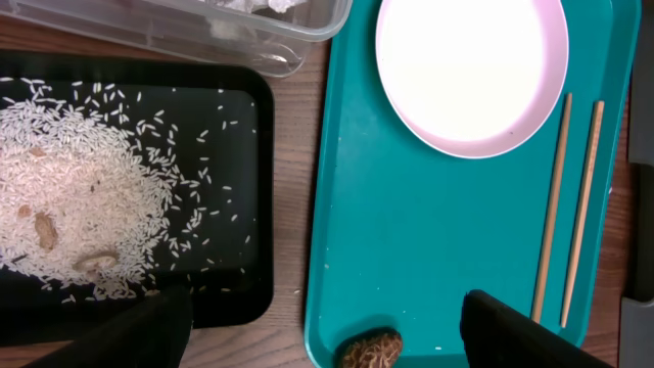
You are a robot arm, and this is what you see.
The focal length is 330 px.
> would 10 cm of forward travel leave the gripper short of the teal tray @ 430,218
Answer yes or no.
Yes
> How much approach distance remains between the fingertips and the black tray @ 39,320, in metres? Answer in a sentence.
Along where the gripper points, the separation between its tips and the black tray @ 39,320 is 0.101 m.
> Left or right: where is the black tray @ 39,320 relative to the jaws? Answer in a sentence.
Relative to the gripper, the black tray @ 39,320 is on the left.
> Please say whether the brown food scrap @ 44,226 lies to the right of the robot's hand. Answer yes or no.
No
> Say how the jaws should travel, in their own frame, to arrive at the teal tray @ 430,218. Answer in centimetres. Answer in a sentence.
In the gripper's own frame, the offset from the fingertips to the teal tray @ 430,218 is 9.6 cm to the right, 9.3 cm down and 19.5 cm forward.
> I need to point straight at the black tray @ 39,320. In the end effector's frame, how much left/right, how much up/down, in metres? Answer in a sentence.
To center the black tray @ 39,320 on the tool axis, the gripper moves 0.211 m to the left and 0.123 m down.
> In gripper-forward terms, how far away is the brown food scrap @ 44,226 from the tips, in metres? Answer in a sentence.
Depth-wise, along the approach, the brown food scrap @ 44,226 lies in front of the fingers by 0.128 m.
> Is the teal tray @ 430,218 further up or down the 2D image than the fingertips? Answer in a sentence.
The teal tray @ 430,218 is further up in the 2D image.
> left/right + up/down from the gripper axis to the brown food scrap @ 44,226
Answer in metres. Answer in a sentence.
The sideways and vertical offset from the gripper's axis to the brown food scrap @ 44,226 is 0.204 m to the left and 0.059 m down.
